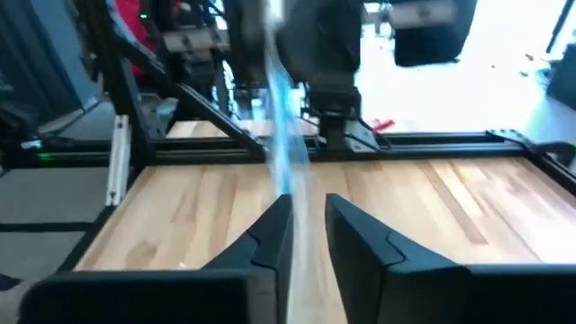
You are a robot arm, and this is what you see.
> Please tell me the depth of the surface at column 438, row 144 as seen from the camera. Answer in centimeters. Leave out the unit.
55.1
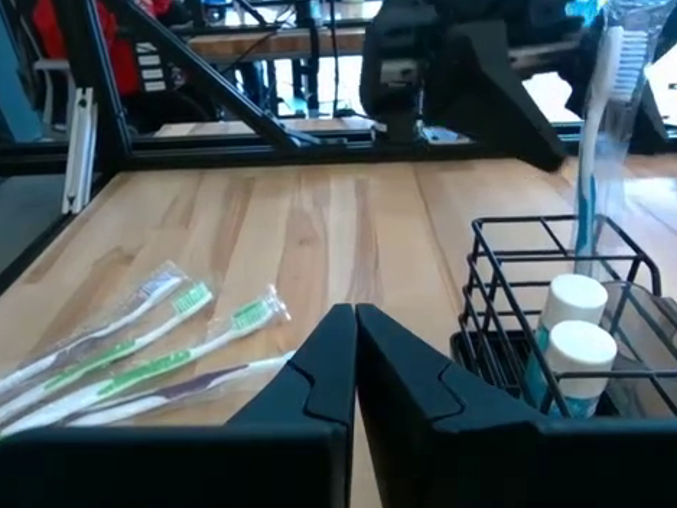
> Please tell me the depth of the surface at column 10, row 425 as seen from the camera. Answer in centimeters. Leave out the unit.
25.9
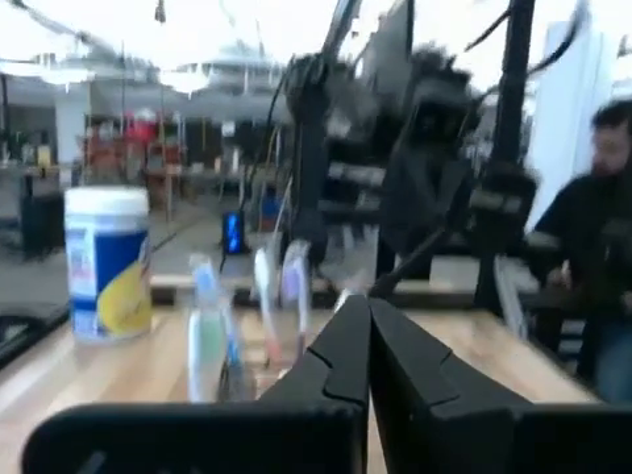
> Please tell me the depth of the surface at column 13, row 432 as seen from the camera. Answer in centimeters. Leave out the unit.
44.3
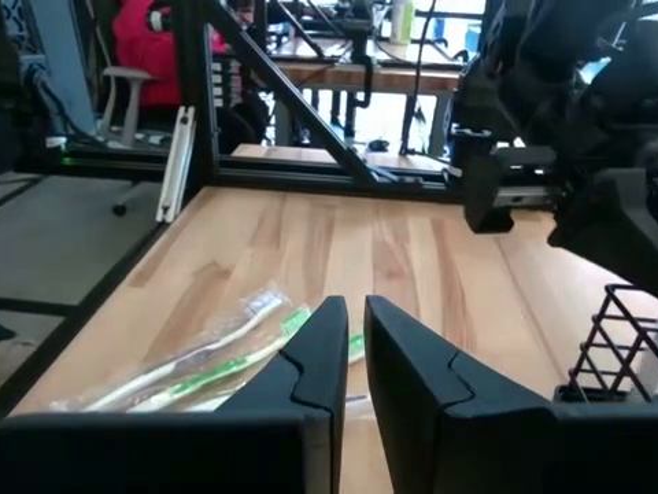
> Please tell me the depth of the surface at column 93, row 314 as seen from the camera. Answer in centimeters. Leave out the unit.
36.2
